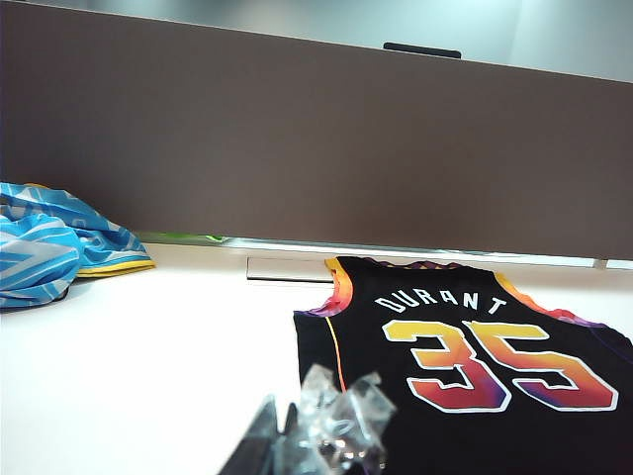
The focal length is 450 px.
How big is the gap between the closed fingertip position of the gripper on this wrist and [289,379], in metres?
0.363

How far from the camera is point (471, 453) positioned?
0.366m

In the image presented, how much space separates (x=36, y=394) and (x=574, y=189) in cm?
84.0

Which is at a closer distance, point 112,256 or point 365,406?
point 365,406

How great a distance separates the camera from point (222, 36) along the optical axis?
65.0 centimetres

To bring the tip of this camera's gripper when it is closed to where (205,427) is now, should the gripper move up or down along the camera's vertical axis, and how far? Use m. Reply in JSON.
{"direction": "down", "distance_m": 0.117}

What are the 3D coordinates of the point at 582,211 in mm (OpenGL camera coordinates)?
(470, 50, -826)

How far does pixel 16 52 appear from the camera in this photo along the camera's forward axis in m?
0.627

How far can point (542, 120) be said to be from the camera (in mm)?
752

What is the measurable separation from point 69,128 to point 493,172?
67.9 centimetres

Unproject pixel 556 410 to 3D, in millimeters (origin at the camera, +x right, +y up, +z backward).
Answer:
(223, -165, -435)

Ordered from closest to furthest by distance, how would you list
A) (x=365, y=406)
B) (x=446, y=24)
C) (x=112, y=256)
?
(x=365, y=406) < (x=112, y=256) < (x=446, y=24)

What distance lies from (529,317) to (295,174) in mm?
413

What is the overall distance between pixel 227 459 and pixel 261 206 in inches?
18.41

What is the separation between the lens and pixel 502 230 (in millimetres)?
821

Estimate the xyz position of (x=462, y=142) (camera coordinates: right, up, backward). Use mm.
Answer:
(229, 161, -749)

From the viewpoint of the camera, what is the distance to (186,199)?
731mm

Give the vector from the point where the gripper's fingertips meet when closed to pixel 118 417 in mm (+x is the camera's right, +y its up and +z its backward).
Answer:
(-160, -108, -275)

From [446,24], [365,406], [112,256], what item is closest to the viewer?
[365,406]

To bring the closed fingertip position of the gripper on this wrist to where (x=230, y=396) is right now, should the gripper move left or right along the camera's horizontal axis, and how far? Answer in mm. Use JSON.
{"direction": "left", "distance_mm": 76}

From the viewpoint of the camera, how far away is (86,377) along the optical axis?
412mm

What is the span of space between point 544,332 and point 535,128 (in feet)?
1.156

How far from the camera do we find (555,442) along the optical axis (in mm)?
387

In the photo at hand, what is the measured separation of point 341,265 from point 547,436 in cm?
41.0

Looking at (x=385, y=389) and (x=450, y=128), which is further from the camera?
(x=450, y=128)

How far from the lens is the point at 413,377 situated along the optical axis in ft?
1.515

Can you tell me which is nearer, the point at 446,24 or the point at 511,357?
the point at 511,357
